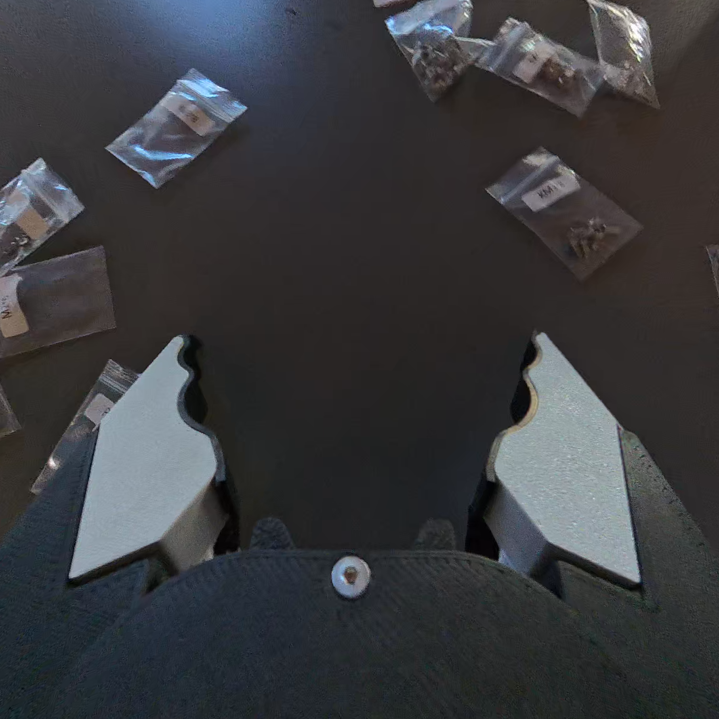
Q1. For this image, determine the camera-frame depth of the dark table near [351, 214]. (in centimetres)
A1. 15.5 cm

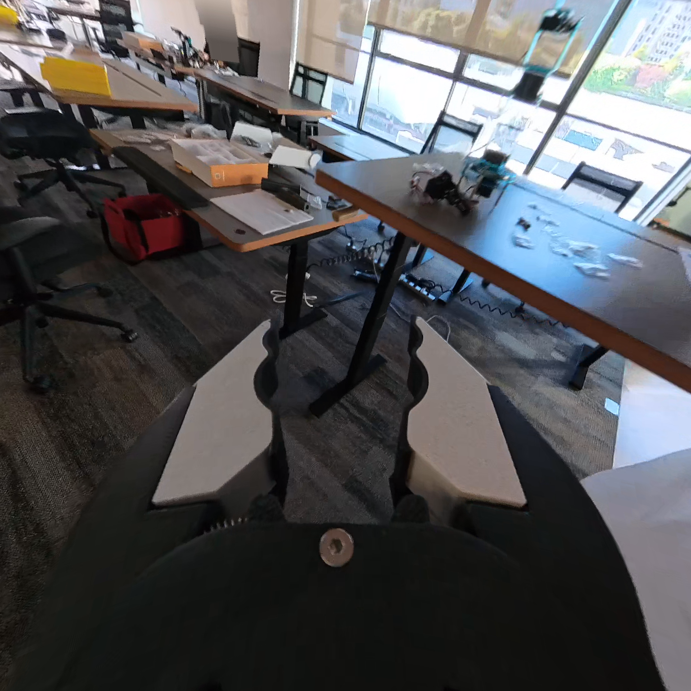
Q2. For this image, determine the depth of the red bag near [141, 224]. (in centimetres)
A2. 172.2 cm

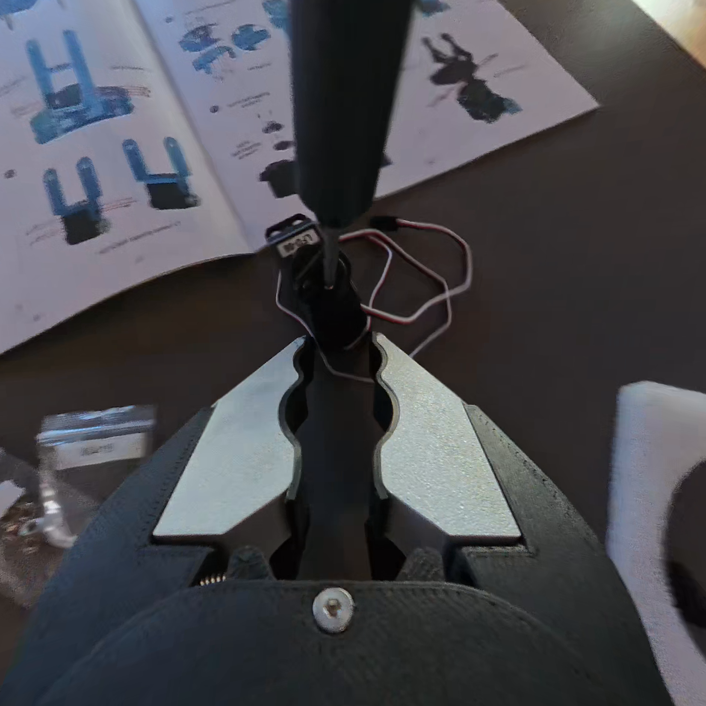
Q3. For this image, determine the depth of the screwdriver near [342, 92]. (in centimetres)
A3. 6.2 cm

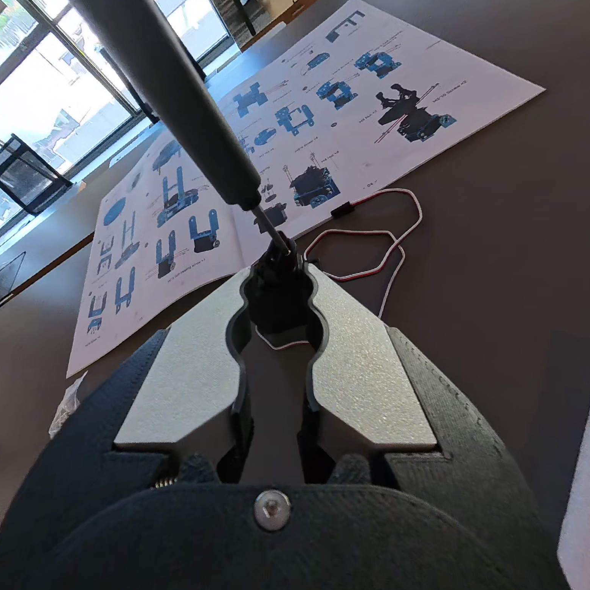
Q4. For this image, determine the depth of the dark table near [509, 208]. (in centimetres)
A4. 16.1 cm

